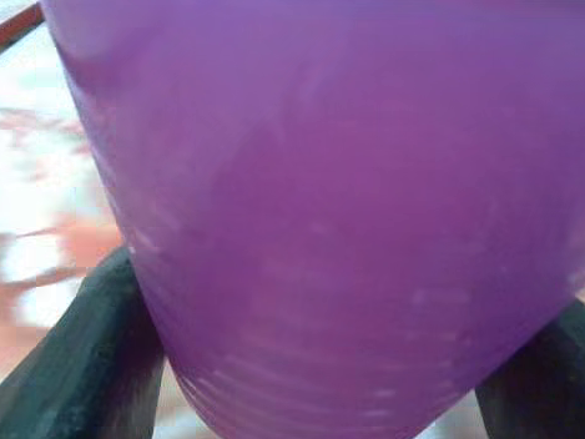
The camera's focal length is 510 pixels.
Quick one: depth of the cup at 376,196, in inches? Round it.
I'd say 2 inches.
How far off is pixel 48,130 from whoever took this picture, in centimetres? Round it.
Pixel 48,130 sits about 27 centimetres away.
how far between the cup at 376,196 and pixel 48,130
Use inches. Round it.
About 10 inches apart.
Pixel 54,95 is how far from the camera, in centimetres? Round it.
Approximately 32 centimetres.
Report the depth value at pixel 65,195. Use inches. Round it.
Depth: 8 inches.
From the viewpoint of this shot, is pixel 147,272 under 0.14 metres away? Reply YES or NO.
YES
